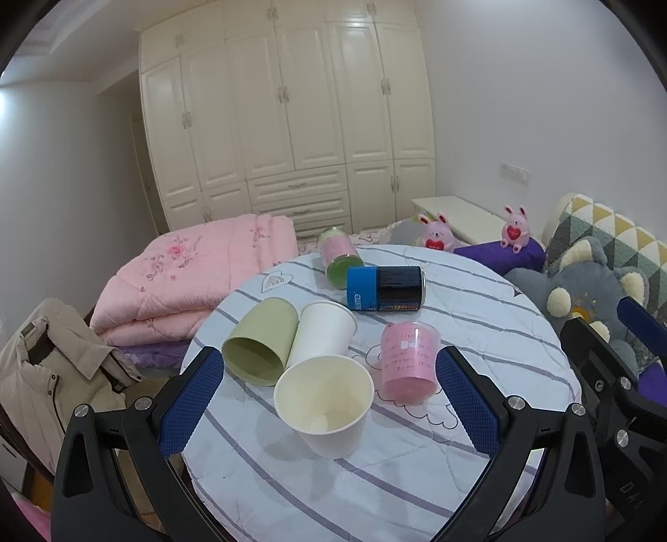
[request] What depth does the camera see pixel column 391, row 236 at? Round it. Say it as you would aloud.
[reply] one hundred forty-one centimetres
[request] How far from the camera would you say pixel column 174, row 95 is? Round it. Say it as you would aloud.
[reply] one hundred thirty-nine centimetres
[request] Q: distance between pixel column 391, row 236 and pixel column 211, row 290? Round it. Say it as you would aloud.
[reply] one hundred centimetres
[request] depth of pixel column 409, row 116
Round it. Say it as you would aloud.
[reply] one hundred seventy-two centimetres
